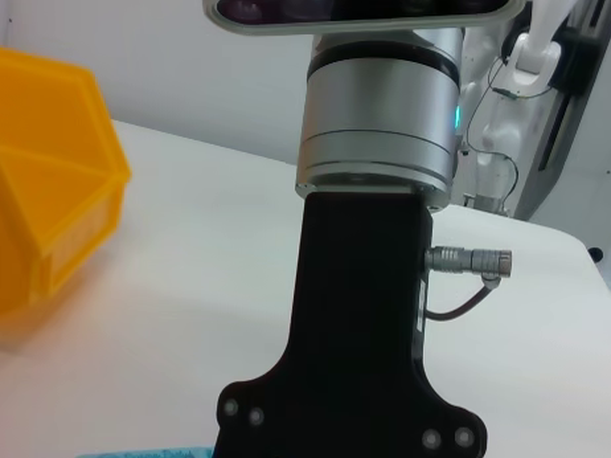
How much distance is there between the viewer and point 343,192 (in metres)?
0.216

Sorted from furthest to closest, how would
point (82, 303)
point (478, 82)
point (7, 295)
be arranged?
point (478, 82)
point (82, 303)
point (7, 295)

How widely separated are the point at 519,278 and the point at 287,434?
48.6 centimetres

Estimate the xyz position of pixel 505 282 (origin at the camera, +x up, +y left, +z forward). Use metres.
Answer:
(-0.043, -0.158, 0.646)

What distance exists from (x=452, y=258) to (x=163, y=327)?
0.894 ft

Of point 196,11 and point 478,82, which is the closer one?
point 196,11

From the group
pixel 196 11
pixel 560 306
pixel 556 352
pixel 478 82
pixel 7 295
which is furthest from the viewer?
pixel 478 82

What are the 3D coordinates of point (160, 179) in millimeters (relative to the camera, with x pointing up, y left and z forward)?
(43, 125, 692)

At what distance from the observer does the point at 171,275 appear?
1.726 feet

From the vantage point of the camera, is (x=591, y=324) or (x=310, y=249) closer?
(x=310, y=249)

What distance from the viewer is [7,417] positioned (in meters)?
0.361

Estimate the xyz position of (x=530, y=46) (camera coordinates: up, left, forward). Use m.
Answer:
(0.407, -0.502, 1.831)

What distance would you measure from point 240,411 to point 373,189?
0.069 metres

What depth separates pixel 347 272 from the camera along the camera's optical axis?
0.701 ft

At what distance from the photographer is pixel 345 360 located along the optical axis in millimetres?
211

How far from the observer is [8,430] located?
353mm

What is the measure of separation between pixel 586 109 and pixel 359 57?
1903 millimetres

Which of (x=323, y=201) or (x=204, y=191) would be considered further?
(x=204, y=191)

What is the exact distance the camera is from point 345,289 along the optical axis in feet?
0.699

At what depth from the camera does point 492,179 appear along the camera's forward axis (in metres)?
1.952

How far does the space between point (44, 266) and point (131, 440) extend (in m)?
0.097

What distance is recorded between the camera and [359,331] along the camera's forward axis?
211 millimetres

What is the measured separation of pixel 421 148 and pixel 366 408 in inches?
2.69
